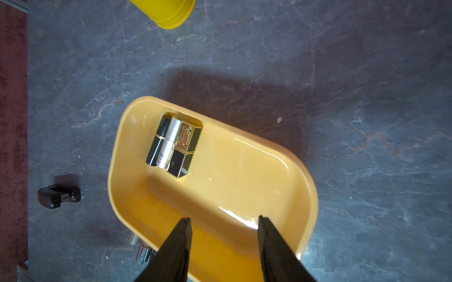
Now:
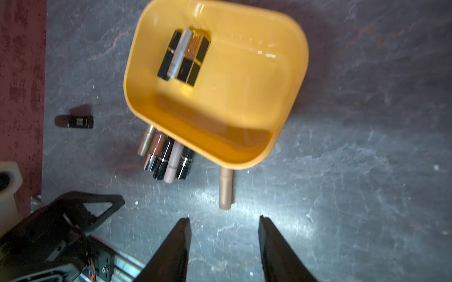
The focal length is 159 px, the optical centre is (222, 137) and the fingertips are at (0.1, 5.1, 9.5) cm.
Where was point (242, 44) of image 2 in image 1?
[237, 137]
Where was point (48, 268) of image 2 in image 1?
out of view
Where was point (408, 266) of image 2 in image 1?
out of view
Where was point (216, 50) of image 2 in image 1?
[209, 136]
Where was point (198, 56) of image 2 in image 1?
[190, 148]
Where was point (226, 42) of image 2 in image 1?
[220, 130]
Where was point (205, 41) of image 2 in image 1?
[197, 131]
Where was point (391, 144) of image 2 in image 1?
[416, 270]
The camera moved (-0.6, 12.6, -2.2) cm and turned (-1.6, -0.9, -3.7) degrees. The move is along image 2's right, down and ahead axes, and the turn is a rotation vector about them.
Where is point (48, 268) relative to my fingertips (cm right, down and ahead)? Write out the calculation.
Match in image 1: out of view, so can't triangulate
Depth by eye ~ 13.8 cm
Right of the camera ~ -15.2 cm
Down from the camera ~ 10.6 cm
Offset = (right, down, depth) - fingertips = (-15.2, 10.6, 13.8) - (0.1, 5.1, 9.5) = (-15.3, 5.5, 4.3) cm
Between the fingers? no
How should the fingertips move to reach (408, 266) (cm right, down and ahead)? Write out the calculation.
Match in image 1: out of view, so can't triangulate
Depth by eye ~ 18.0 cm
Right of the camera ~ 21.1 cm
Down from the camera ~ 13.6 cm
Offset = (right, down, depth) - fingertips = (21.1, 13.6, 18.0) - (0.1, 5.1, 9.5) = (21.0, 8.5, 8.5) cm
Between the fingers? no
